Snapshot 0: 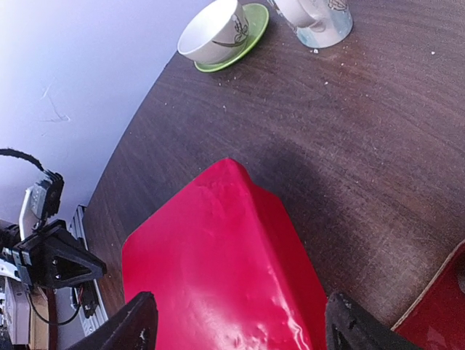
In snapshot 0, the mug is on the right.
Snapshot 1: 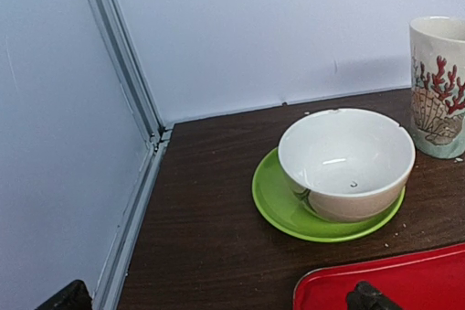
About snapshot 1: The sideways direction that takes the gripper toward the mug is right.
